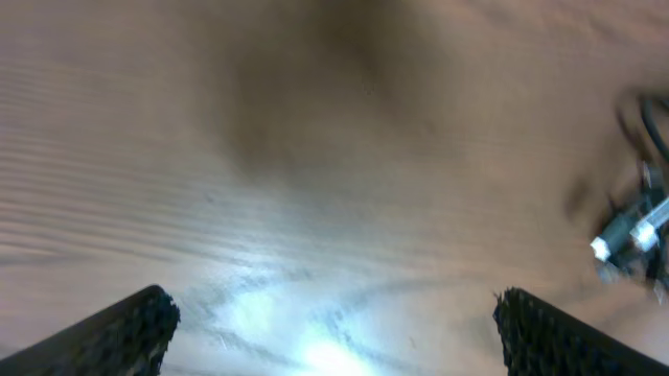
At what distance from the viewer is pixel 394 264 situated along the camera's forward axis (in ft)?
0.774

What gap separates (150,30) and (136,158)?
3.08 inches

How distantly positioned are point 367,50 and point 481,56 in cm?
7.9

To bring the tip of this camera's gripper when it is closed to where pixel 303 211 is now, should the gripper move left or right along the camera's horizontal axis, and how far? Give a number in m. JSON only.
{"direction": "left", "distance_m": 0.021}

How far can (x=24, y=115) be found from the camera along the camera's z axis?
0.658 ft

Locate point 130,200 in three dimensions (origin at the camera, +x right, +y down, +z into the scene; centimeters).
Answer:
(-13.0, 0.8, 21.2)

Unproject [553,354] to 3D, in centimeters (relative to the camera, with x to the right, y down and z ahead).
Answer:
(4.8, 3.7, 7.4)

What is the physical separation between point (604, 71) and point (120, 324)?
315mm

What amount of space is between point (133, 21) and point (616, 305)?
394 millimetres

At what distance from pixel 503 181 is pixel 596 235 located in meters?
0.088

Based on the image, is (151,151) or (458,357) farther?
(458,357)

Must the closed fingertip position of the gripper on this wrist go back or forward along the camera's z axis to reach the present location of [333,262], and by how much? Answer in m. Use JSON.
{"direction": "forward", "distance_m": 0.136}

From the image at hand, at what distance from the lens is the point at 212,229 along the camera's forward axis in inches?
8.64

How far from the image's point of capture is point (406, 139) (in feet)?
0.752

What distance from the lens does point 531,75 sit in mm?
236

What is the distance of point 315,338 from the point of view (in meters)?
0.234

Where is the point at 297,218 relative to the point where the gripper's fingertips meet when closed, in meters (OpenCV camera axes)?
(-0.025, -0.013, 0.130)

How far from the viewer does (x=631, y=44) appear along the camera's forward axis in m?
0.243

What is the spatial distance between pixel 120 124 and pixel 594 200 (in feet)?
1.085

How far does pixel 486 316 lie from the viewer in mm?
248

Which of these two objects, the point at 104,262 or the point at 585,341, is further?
the point at 104,262

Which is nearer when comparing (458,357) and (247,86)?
(247,86)

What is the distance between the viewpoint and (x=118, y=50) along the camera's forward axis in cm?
20.4

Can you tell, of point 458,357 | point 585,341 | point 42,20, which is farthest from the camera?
point 458,357

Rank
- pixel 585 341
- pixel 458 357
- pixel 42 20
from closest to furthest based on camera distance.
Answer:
pixel 585 341
pixel 42 20
pixel 458 357

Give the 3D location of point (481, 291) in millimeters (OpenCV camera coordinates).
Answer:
(105, 76, 245)

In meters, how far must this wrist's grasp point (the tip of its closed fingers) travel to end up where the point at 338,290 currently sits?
0.142
